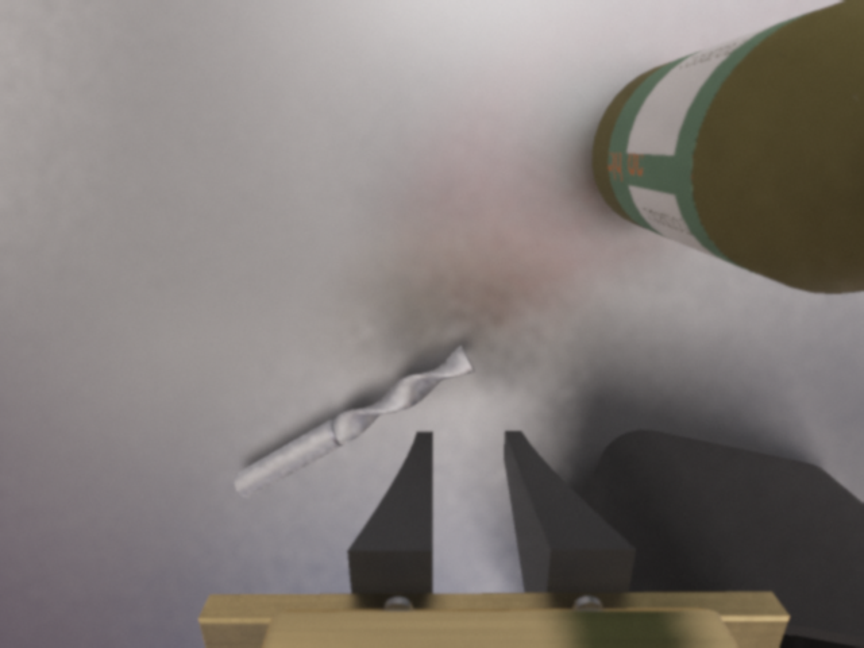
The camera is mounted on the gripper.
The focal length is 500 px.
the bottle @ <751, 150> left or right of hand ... right
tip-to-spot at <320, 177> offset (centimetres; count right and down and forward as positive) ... [-4.4, -7.7, 2.2]
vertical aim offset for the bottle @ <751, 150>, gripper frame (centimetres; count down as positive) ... -8.7
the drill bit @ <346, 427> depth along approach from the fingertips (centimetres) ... 1.3
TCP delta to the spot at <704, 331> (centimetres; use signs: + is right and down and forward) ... [7.7, -2.9, 2.0]
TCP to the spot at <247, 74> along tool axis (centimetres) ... 2.3
